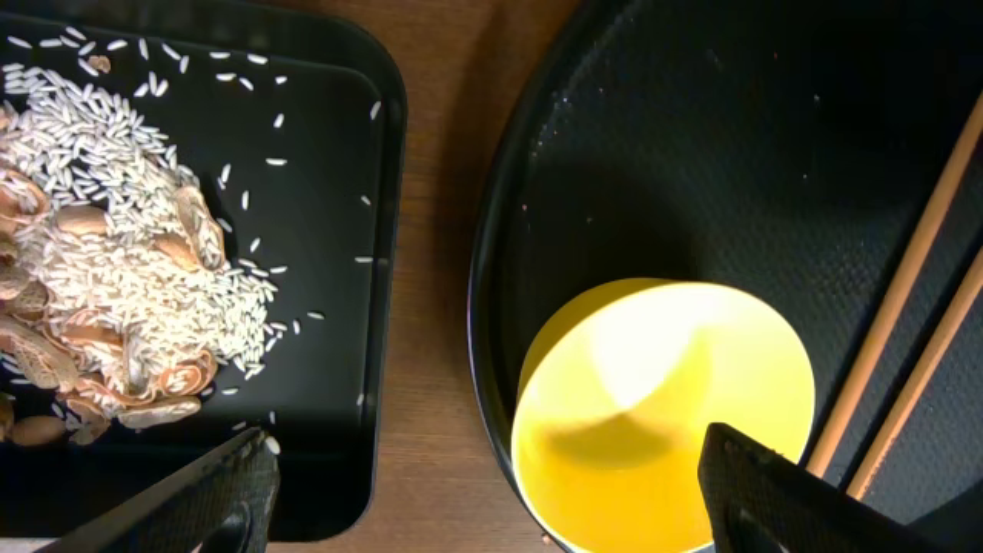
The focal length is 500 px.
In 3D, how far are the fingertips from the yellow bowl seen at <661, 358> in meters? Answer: 0.154
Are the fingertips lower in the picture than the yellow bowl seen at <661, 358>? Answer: yes
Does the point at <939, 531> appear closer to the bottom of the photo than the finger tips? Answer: yes
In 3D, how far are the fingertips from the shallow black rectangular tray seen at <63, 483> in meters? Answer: 0.204
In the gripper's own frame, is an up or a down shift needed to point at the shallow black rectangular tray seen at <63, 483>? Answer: down
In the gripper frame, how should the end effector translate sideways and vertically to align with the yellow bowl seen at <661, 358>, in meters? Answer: 0.078 right / 0.061 down
